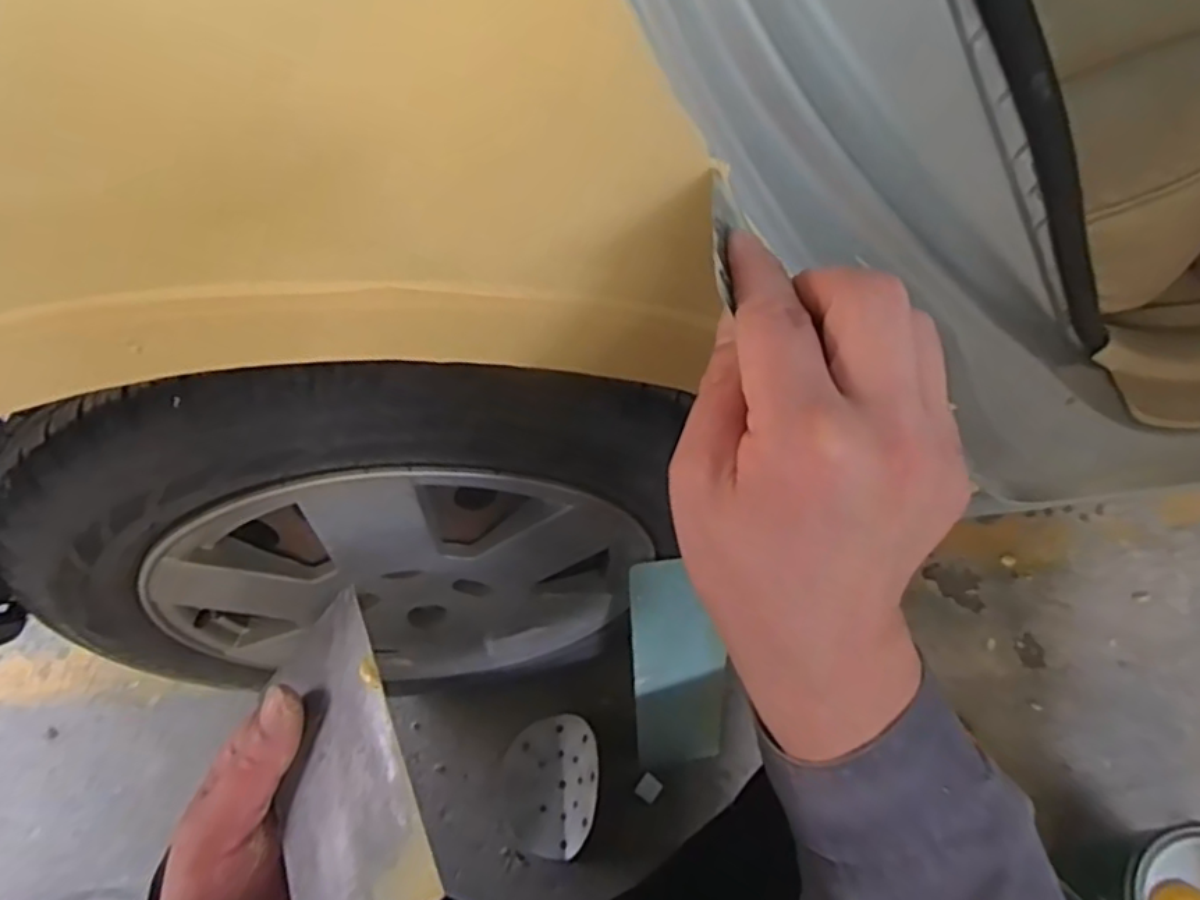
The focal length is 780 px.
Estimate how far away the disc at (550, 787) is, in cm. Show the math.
Edge pixels: (556, 715), (556, 861)
Real size ≈ 16.0 cm
Size in pixels = 861 − 715 = 146 px
Distance from the camera = focal length × real size / size in pixels = 780 × 16.0 / 146 = 85.5 cm
